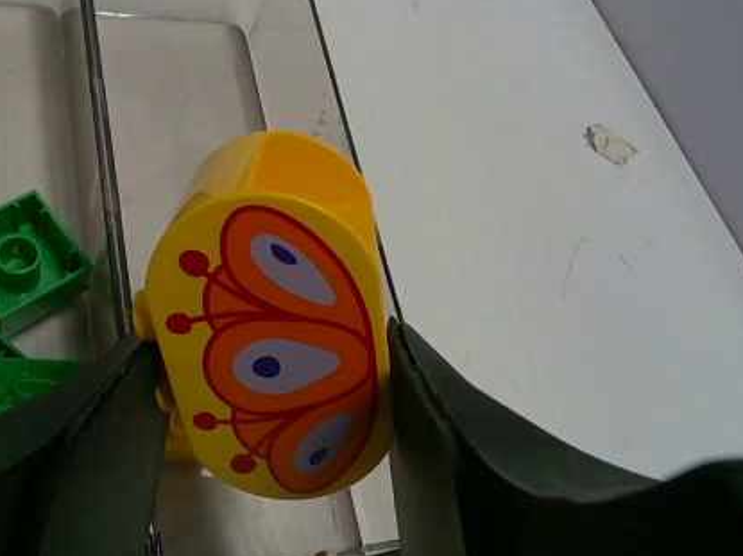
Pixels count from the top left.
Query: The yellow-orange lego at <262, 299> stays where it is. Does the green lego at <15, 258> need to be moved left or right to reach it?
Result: right
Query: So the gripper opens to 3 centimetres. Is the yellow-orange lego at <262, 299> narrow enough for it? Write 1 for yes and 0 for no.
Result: 0
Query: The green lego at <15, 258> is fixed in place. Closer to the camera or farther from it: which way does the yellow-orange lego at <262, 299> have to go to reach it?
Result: farther
